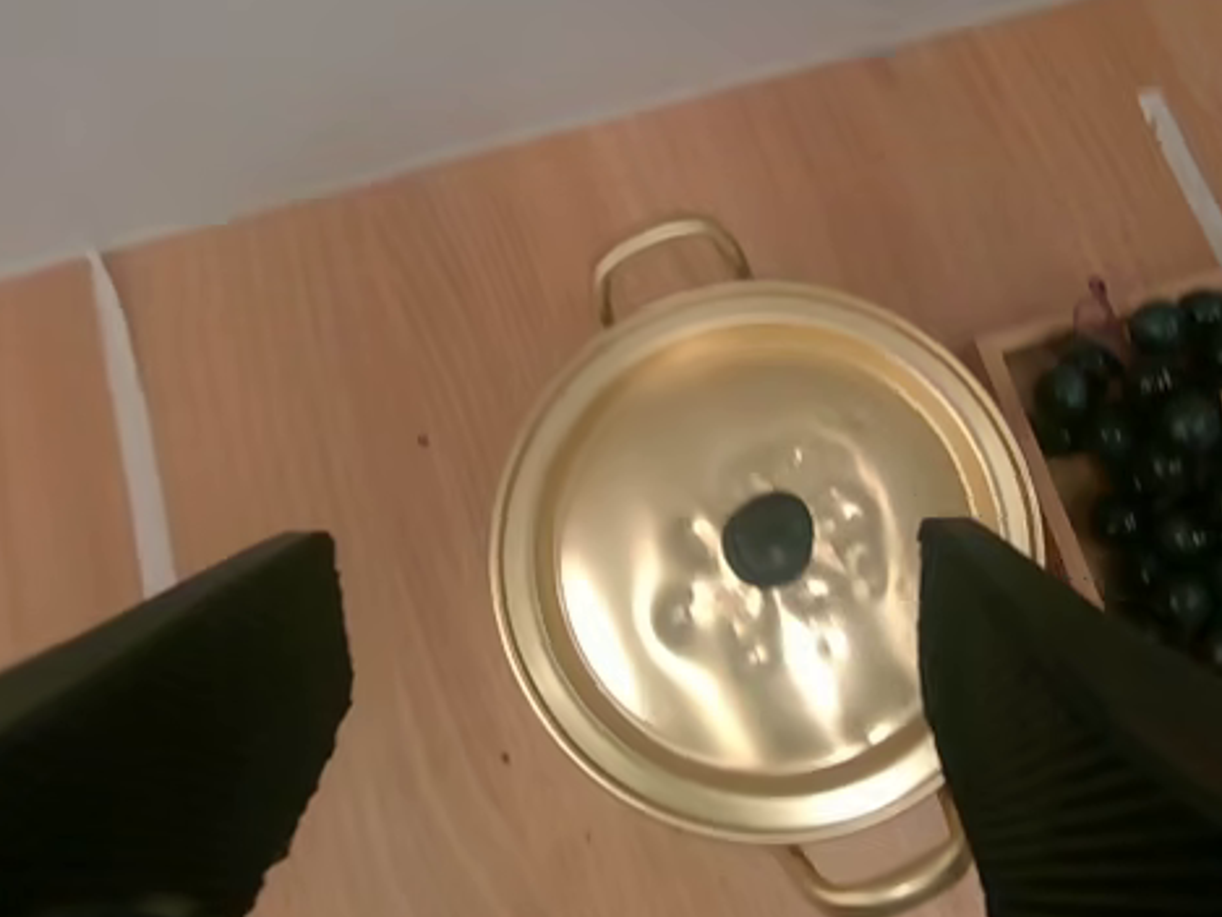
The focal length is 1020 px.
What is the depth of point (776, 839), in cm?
28.6
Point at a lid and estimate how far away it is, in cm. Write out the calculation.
Location: (724, 479)
Opposite edges: (643, 806), (865, 304)
Span in the image = √((865 - 643)² + (806 - 304)²) = 549 px
Physical span ≈ 16.7 cm
Depth = focal length × physical span / span in the image = 1020 × 16.7 / 549 = 31.0 cm
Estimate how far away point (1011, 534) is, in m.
0.322
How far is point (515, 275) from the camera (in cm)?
42.1
